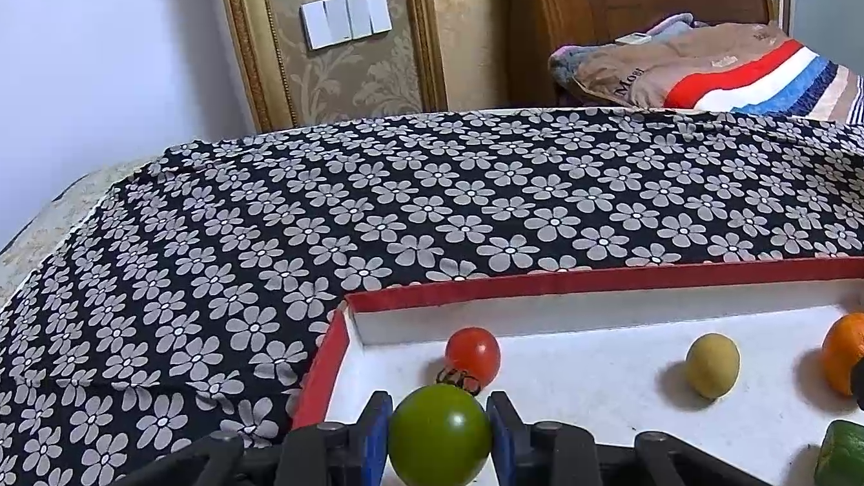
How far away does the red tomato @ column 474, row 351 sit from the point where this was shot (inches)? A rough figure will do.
around 8 in

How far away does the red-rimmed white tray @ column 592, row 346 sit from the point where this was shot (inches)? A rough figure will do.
around 9 in

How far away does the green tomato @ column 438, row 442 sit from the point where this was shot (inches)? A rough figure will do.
around 5 in

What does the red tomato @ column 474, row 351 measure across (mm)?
around 26 mm

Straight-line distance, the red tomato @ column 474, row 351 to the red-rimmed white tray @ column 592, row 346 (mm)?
around 64 mm

